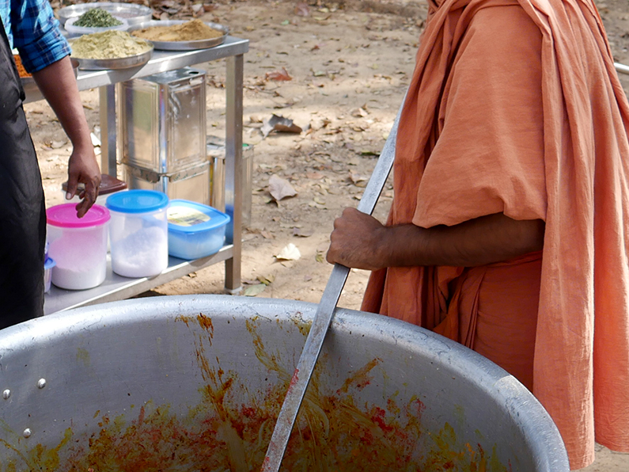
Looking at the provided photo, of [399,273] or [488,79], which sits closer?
[488,79]

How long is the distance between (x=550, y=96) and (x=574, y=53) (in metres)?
0.10

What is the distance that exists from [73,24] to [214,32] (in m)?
0.56

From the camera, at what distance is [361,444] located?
1992mm

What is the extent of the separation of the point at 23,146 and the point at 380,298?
44.8 inches

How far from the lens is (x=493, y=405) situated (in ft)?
5.54

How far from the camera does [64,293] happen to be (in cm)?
408

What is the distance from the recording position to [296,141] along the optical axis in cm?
634

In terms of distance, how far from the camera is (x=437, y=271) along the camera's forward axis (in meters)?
1.96

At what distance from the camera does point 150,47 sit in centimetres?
402

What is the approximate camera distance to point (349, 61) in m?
7.90

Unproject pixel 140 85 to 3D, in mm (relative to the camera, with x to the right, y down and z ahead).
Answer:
(-708, -609, 4338)

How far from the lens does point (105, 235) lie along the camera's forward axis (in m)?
4.25

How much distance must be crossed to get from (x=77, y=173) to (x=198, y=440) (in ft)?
4.26

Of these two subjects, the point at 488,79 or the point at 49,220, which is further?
the point at 49,220

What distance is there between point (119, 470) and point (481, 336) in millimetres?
743

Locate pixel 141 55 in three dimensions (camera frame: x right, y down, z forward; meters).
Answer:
(-0.62, -0.65, 3.84)

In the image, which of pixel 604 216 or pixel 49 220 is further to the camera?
pixel 49 220

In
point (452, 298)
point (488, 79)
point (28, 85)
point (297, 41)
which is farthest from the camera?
point (297, 41)

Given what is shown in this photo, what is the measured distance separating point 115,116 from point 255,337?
291cm

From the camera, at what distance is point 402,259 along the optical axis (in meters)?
1.81

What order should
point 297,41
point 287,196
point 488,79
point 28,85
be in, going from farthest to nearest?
point 297,41, point 287,196, point 28,85, point 488,79

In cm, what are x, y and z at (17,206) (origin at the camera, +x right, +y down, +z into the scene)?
(-77, -8, 277)
